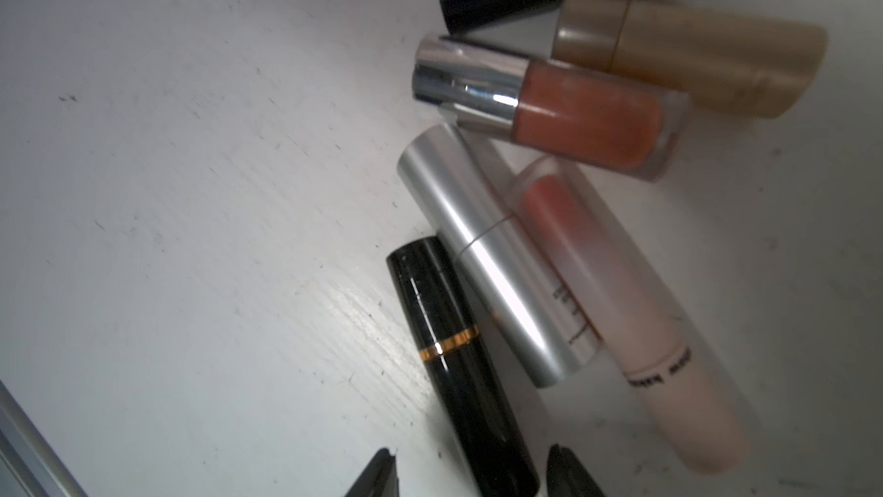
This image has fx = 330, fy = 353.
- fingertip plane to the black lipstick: 1.3 centimeters.
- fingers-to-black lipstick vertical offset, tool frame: Up: 2.0 centimeters.
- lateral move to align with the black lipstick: Left: 0.4 centimeters.
